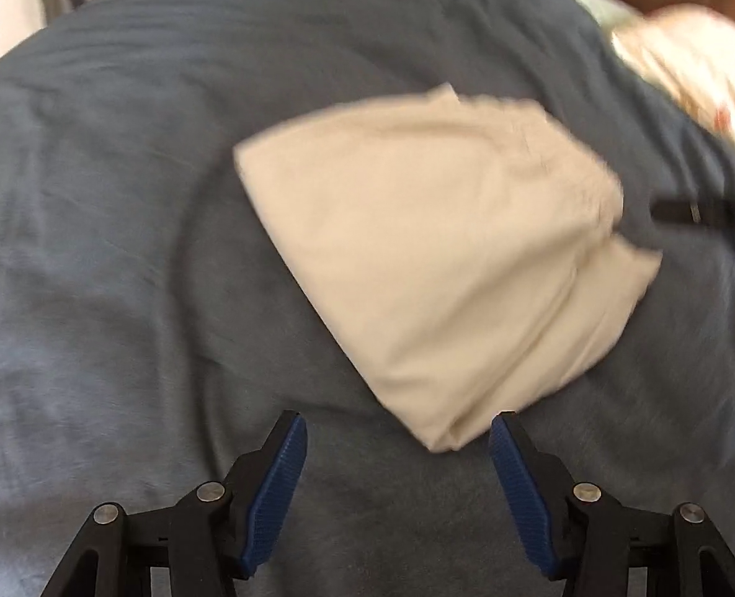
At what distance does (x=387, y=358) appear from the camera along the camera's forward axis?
0.539 feet

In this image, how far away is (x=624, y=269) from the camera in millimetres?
196

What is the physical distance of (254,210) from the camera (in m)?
0.222

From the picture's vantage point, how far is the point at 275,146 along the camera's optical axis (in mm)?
225

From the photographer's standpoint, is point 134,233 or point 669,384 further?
point 134,233

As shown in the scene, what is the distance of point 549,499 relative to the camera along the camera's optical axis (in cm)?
6.7

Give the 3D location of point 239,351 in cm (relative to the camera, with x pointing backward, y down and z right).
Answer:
(-17.8, 2.5, -6.3)

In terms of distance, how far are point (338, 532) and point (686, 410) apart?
0.693ft

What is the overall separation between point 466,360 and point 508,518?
0.252ft

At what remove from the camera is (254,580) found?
0.123 m

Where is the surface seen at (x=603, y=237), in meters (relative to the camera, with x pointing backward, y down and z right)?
(-0.199, -0.039, 0.142)

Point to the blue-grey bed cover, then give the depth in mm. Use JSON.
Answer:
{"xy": [92, 304], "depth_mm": 187}

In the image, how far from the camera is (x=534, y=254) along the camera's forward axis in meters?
0.180

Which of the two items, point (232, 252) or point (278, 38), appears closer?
point (232, 252)

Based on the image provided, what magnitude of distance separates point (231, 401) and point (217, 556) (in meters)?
0.116

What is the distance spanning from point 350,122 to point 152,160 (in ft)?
0.501

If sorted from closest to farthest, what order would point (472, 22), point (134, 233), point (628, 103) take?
1. point (134, 233)
2. point (628, 103)
3. point (472, 22)

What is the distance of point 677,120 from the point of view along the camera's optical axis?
0.282 meters
